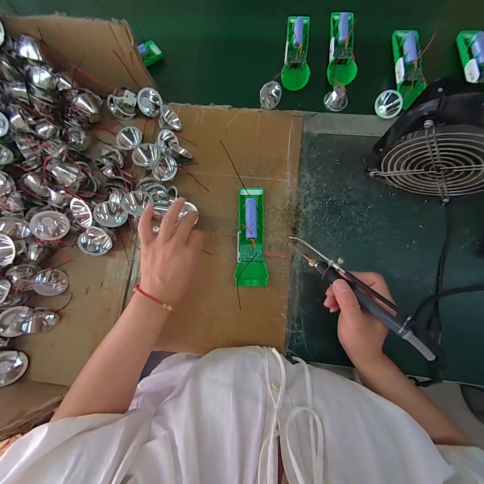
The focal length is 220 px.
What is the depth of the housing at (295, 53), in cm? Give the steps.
Edges: (295, 16), (294, 91)
Real size ≈ 14.2 cm
Size in the image = √((295 - 294)² + (91 - 16)²) = 75 px
Distance = focal length × real size / size in the image = 220 × 14.2 / 75 = 41.7 cm
